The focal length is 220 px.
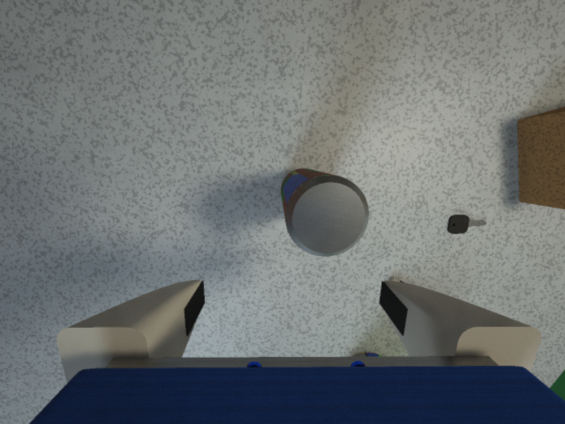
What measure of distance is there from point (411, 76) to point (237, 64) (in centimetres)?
18.8

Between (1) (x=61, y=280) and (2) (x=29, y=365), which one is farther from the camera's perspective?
(2) (x=29, y=365)

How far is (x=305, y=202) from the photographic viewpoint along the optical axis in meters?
0.134

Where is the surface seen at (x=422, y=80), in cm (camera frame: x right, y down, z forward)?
(15.3, -14.4, 24.4)

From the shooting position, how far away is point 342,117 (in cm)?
25.0

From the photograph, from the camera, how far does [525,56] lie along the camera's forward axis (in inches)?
9.51

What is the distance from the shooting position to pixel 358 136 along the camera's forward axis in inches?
10.04

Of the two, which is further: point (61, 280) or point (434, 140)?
point (61, 280)

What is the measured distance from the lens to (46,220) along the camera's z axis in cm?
26.5

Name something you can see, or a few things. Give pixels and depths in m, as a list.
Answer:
- key (462, 223): 0.279 m
- can (323, 211): 0.135 m

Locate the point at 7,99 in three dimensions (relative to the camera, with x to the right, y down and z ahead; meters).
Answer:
(-0.291, -0.119, 0.235)

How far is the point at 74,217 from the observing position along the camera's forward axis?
26.5 centimetres

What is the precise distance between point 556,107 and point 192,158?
42.2 cm

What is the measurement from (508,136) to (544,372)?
0.371 m

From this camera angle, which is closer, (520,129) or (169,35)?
(169,35)

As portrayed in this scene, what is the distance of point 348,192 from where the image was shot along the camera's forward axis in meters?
0.133

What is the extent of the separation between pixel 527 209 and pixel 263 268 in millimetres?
343

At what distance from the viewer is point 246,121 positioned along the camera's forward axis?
0.247 m
